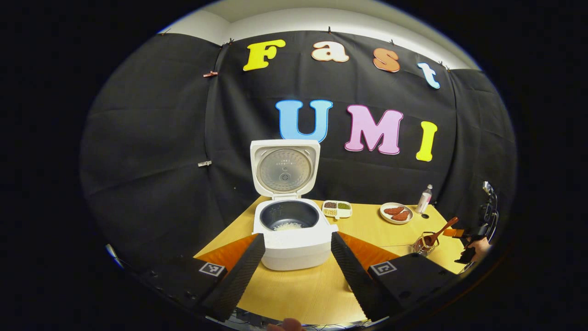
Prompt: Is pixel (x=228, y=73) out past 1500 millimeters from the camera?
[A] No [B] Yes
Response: [A] No

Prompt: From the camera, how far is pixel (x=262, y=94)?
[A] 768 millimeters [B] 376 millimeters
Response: [A] 768 millimeters

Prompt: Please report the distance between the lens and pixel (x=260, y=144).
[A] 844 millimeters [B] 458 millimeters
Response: [B] 458 millimeters

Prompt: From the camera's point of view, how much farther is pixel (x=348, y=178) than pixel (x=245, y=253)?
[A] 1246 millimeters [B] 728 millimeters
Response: [B] 728 millimeters

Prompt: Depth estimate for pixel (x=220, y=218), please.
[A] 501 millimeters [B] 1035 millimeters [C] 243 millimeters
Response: [B] 1035 millimeters

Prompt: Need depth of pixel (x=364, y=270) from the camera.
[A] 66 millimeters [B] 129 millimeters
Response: [A] 66 millimeters

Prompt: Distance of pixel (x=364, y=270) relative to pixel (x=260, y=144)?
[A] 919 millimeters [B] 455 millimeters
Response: [B] 455 millimeters

